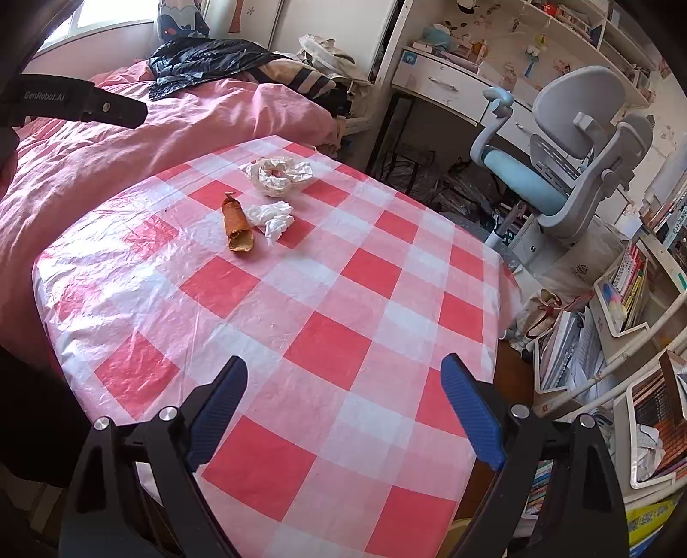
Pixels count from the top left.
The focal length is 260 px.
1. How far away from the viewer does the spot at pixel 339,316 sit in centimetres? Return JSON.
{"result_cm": 23.0}
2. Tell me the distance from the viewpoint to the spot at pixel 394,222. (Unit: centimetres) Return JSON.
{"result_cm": 35.7}
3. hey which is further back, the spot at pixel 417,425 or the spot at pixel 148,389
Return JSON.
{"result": "spot at pixel 417,425"}
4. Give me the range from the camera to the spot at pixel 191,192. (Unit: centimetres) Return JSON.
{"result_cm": 28.7}
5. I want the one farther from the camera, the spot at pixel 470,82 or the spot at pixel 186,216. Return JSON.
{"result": "spot at pixel 470,82"}
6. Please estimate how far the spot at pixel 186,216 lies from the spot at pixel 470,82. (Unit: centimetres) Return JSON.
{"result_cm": 109.6}
